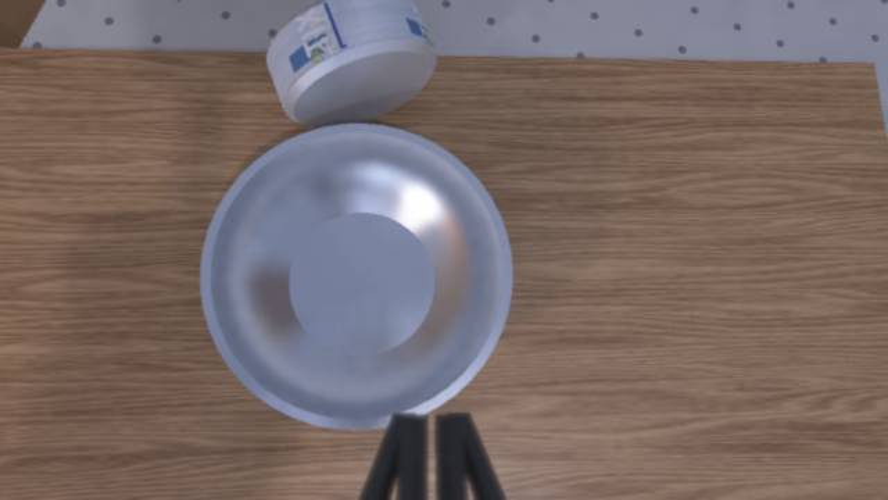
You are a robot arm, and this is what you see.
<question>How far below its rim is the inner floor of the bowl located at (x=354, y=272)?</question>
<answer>Around 4.2 cm</answer>
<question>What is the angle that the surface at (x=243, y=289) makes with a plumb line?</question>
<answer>Around 42 degrees</answer>
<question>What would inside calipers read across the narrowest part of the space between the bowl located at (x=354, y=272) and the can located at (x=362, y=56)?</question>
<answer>Around 1.2 cm</answer>
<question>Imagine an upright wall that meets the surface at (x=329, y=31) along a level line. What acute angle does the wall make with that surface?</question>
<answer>Around 76 degrees</answer>
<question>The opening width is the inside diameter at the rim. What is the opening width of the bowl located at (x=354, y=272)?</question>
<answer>Around 14.4 cm</answer>
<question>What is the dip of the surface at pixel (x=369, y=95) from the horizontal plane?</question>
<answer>Around 90 degrees</answer>
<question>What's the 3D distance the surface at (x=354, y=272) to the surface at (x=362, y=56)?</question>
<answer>Around 12.0 cm</answer>
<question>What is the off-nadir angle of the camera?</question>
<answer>Around 12 degrees</answer>
